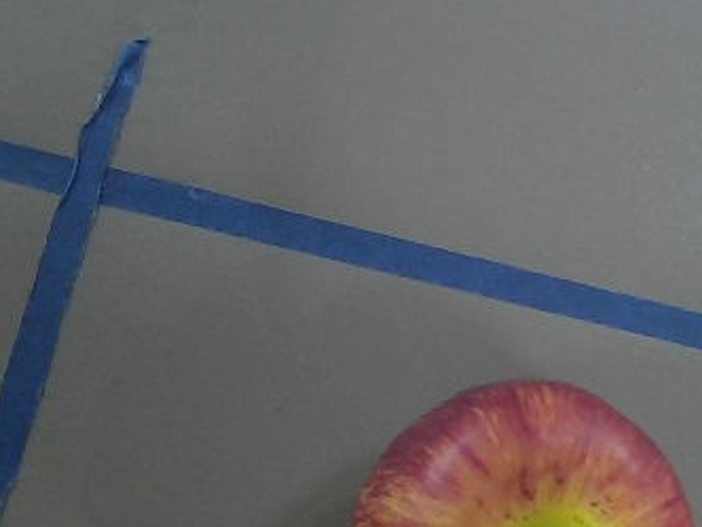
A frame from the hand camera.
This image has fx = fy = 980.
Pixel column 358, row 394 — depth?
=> 0.247 metres.
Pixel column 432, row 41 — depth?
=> 0.268 metres.
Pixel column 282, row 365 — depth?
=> 0.248 metres.
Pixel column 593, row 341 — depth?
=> 0.251 metres.
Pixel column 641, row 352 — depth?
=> 0.251 metres.
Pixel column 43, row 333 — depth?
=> 0.248 metres.
